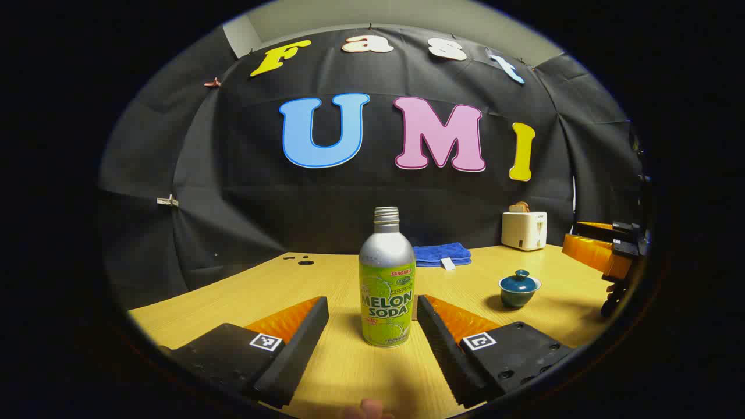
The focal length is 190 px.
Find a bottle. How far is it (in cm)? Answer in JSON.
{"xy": [386, 252], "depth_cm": 18.7}
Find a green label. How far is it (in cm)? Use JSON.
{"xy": [386, 283], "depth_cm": 18.1}
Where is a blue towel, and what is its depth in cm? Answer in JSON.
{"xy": [428, 254], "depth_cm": 55.1}
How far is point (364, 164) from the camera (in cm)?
56.4
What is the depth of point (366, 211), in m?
0.610
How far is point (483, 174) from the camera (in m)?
0.596
